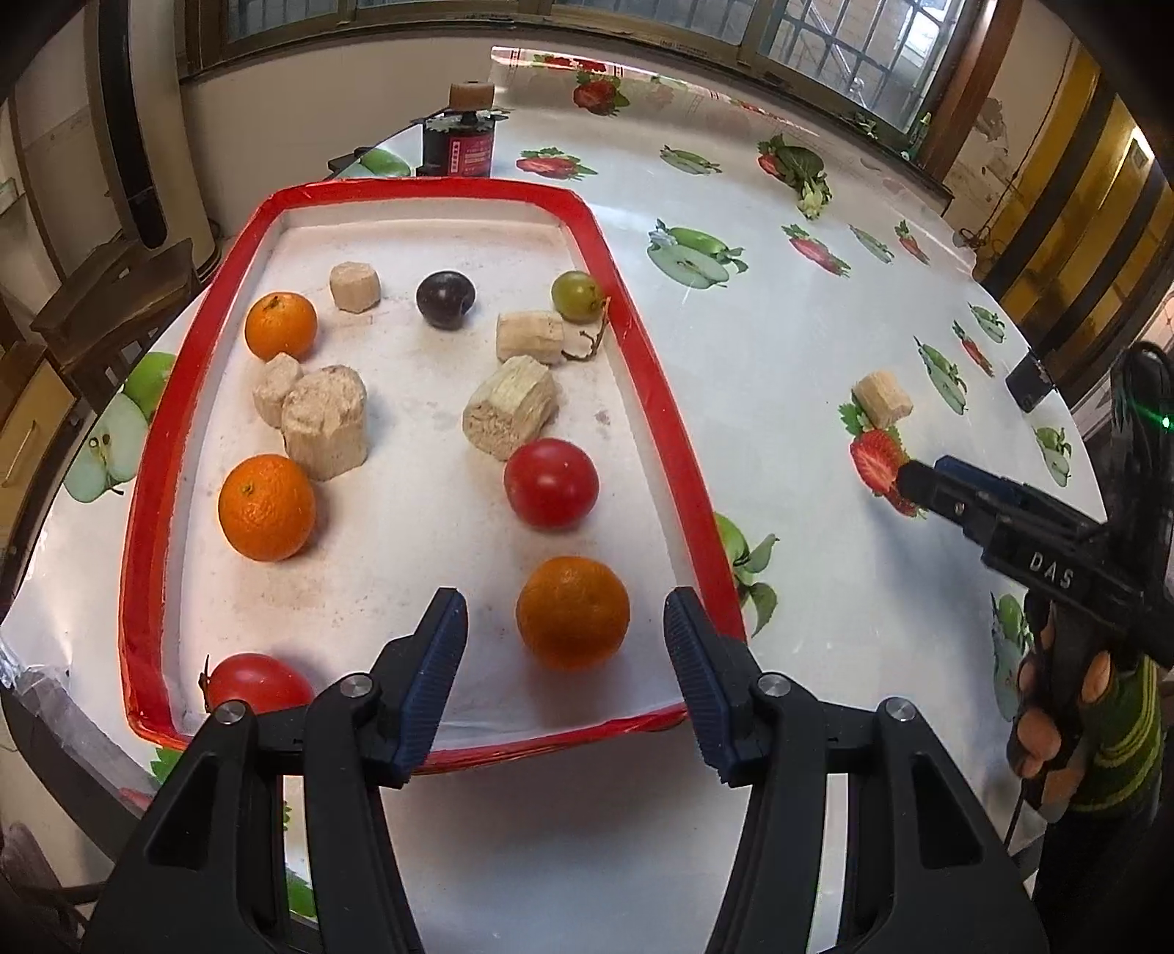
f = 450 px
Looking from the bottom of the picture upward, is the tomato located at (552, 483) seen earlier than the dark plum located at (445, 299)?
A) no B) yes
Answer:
B) yes
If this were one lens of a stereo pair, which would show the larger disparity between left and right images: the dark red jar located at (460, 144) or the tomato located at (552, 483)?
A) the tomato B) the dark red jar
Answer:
A) the tomato
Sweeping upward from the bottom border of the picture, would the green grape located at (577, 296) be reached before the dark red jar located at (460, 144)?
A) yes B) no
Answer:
A) yes
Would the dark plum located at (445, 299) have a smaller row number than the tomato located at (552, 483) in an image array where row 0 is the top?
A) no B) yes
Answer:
B) yes
